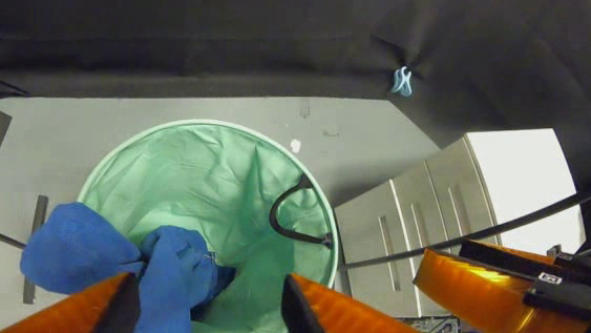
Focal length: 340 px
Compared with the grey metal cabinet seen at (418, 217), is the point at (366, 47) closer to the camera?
no
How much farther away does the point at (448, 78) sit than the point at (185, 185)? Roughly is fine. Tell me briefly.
23 in behind.
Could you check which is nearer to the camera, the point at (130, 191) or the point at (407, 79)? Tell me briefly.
That's the point at (130, 191).
